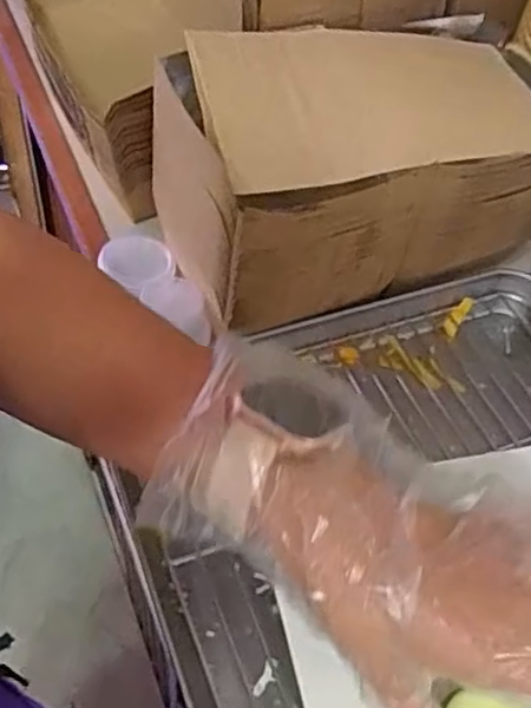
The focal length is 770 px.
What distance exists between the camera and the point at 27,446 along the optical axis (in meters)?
1.395

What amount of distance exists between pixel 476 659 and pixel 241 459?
0.334ft

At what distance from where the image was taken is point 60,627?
4.107ft

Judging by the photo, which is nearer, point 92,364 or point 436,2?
point 92,364

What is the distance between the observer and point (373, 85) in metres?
0.448

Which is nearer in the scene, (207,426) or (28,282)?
(207,426)

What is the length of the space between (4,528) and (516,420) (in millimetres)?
1085

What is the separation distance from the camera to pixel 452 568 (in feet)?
0.877

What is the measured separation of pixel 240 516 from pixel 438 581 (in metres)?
0.071

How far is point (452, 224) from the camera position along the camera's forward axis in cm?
45.3

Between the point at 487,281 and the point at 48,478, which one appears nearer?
the point at 487,281

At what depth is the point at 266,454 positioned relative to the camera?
0.273 meters

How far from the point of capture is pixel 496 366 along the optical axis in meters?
0.492

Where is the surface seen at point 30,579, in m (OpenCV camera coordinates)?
(-0.396, 0.380, 1.284)

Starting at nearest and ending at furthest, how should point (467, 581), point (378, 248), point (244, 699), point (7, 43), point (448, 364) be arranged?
1. point (467, 581)
2. point (244, 699)
3. point (378, 248)
4. point (448, 364)
5. point (7, 43)

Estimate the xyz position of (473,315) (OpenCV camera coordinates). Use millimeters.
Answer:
(136, -25, 510)

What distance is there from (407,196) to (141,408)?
0.660ft

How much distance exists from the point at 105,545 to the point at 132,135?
38.95 inches

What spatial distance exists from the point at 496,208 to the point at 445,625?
280 mm

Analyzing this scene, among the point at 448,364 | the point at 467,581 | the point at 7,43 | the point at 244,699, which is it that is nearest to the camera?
the point at 467,581

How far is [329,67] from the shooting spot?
44.7 cm

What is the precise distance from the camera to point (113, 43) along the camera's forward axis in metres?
0.564

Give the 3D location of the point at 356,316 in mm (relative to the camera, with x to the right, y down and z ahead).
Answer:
(57, -23, 482)
